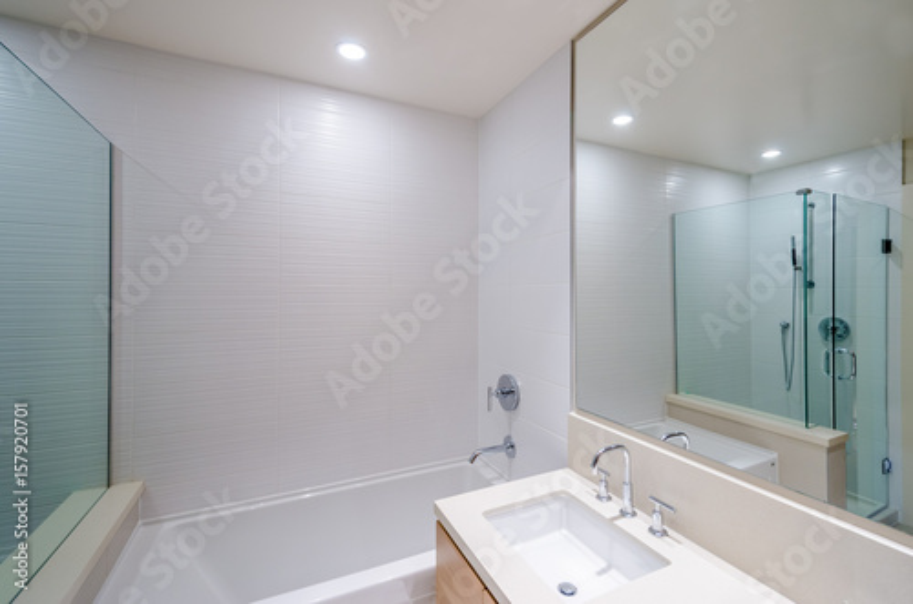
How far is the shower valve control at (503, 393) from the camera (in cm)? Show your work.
Edges: (507, 373), (507, 412)
True span: about 19.4 cm
Span in the image = 412 - 373 = 39 px
Focal length: about 380 px
Distance from the camera = focal length * true span / span in the image = 380 * 19.4 / 39 = 189.0 cm
